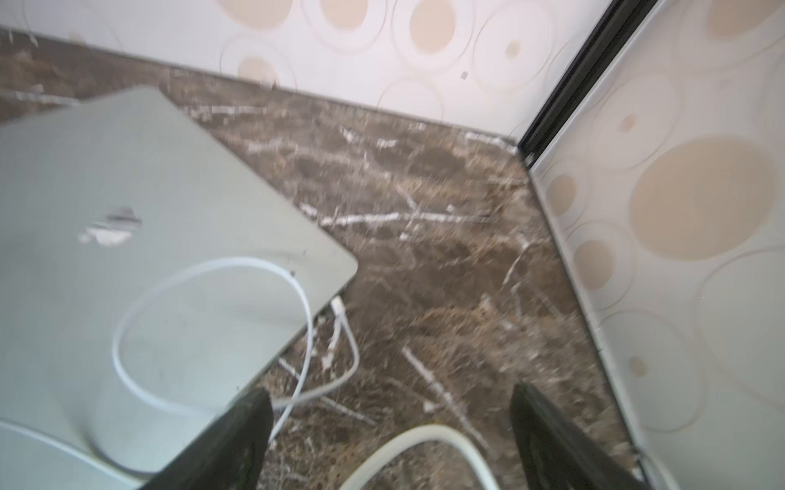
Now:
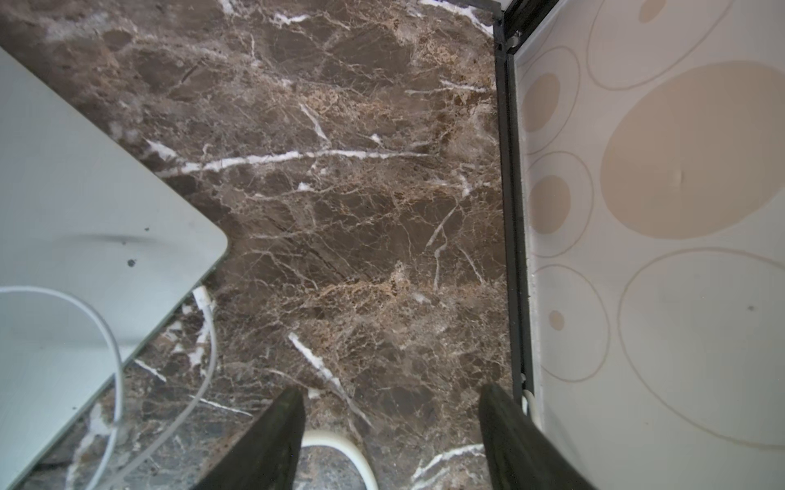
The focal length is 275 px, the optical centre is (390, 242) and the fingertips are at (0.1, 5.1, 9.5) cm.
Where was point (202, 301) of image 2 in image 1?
[339, 307]
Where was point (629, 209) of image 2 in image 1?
[668, 244]
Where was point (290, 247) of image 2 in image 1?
[398, 277]
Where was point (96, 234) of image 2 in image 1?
[270, 252]
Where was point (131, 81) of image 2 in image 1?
[292, 171]
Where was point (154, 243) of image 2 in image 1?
[308, 262]
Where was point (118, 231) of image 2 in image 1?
[286, 250]
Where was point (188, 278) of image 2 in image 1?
[331, 288]
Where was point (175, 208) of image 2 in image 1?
[321, 240]
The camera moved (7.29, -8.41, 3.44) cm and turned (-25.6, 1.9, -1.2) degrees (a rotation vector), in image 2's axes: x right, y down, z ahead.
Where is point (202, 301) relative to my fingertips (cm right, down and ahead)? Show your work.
Match in image 1: (339, 307)
Lens distortion: small
Without the rotation = (339, 307) rotated by (25.6, -1.9, 1.2) degrees = (329, 181)
Parallax in x = 329 - 202 = 127 px
Pixels from centre = 329 - 390 = -61 px
Depth = (focal length * move right - pixels from centre * move ahead) / parallax = (275 * 7.29 - (-61) * 3.44) / 127 = (2004.75 - (-209.84)) / 127 = 2214.59 / 127 = 17.4 cm
Right of the camera: about -11.9 cm
Down from the camera: about 3.4 cm
Offset = (right, down, depth) - fingertips = (-11.9, 3.4, 17.4) - (0.1, 5.1, 9.5) = (-12.0, -1.7, 7.9) cm
Between the fingers? no
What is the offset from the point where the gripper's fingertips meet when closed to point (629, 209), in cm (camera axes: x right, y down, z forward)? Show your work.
Match in image 1: (668, 244)
Lens distortion: small
Without the rotation = (668, 244) rotated by (25.6, -1.9, 1.2) degrees = (677, 121)
Parallax in y = 121 - 209 = -88 px
Pixels from centre = 121 - 242 = -121 px
Depth = (focal length * move down - pixels from centre * move ahead) / parallax = (275 * (-8.41) - (-121) * 3.44) / (-88) = (-2312.75 - (-416.24)) / (-88) = -1896.51 / (-88) = 21.6 cm
Right of the camera: about 18.8 cm
Down from the camera: about -2.4 cm
Offset = (right, down, depth) - fingertips = (18.8, -2.4, 21.6) - (0.1, 5.1, 9.5) = (18.7, -7.5, 12.1) cm
Between the fingers? no
